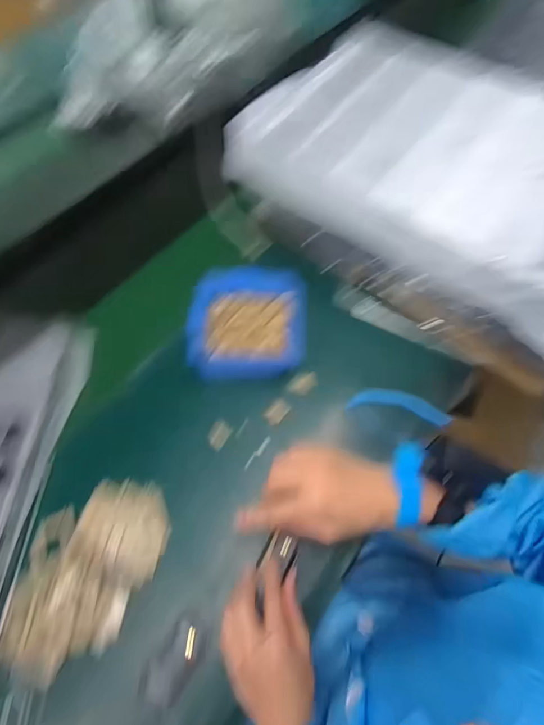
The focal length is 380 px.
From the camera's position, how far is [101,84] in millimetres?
815

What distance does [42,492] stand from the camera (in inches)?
17.83

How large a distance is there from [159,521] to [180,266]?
37.6 centimetres

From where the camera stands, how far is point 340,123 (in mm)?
506

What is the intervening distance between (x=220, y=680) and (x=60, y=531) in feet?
0.754

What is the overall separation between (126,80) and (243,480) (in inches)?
35.61

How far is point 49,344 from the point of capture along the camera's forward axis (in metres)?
0.533

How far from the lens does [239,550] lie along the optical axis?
1.426 feet

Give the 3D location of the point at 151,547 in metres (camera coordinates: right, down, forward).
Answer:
(-0.134, 0.206, 0.424)

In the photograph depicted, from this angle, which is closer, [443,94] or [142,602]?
[142,602]

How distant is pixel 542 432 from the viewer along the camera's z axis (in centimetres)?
122.1

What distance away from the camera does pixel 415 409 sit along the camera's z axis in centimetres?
48.1

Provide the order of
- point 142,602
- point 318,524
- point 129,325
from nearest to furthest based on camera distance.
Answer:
point 318,524 → point 142,602 → point 129,325

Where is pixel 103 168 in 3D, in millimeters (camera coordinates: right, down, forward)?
(-490, -563, 1108)

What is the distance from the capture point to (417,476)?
35.2cm

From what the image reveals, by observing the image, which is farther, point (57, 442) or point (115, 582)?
point (57, 442)

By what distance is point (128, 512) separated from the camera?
437mm

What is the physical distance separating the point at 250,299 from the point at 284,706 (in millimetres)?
435

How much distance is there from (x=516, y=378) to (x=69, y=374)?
0.626 meters

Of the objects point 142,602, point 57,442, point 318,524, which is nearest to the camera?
point 318,524

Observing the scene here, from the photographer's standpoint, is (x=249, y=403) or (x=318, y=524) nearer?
(x=318, y=524)

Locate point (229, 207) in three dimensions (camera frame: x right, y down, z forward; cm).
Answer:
(-7.5, -27.2, 66.5)

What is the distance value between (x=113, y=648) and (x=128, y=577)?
64 millimetres
